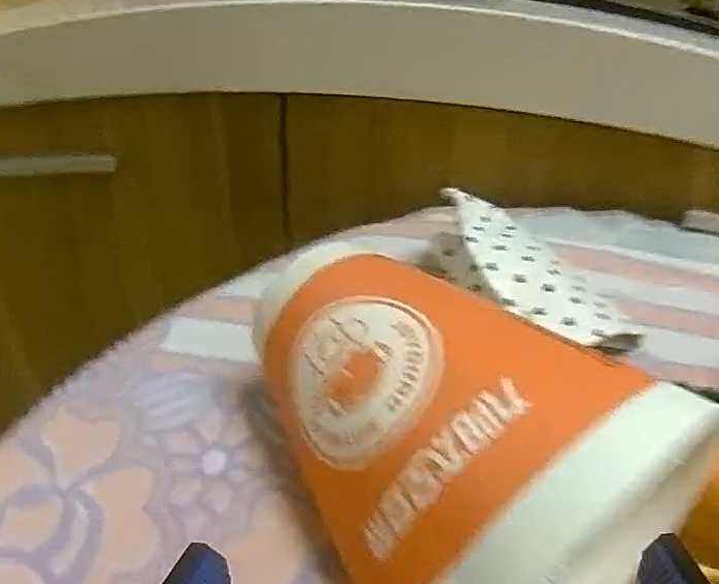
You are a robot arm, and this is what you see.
So how far away from us is point (558, 483) in this picture? (Unit: inches) Format: JSON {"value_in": 4.4}
camera to point (238, 191) longer than camera to point (708, 457)? Format: JSON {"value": true}
Kindly provide the distance between point (249, 208) and point (621, 574). (Unit: inches) Format: JSON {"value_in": 11.7}
quick check: point (392, 286) or point (249, 208) closer to cam? Format: JSON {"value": "point (392, 286)"}
what depth is point (621, 574) at
(Unit: inches) Format: JSON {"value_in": 5.8}
what is distance of point (325, 413) to the camera
(Unit: inches) Format: JSON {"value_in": 6.0}
